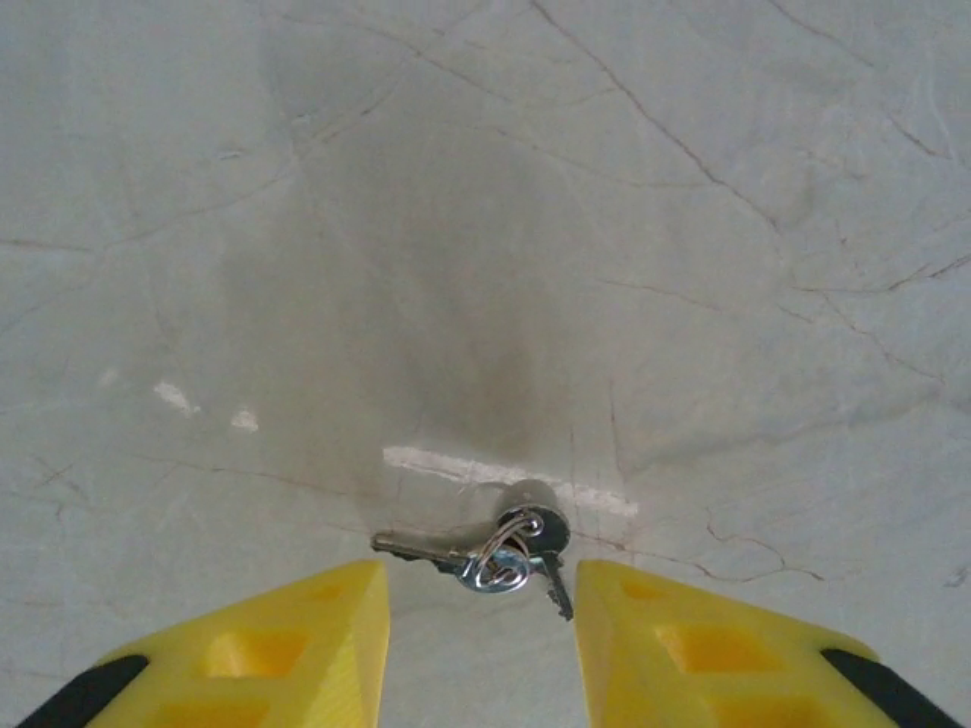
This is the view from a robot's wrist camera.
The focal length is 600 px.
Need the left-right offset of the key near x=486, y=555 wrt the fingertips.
The side offset from the fingertips to the key near x=486, y=555 works out to 0.001 m to the right.
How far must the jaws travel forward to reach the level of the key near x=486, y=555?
In the pointing direction, the distance still to close between the jaws and the key near x=486, y=555 is 0.019 m.
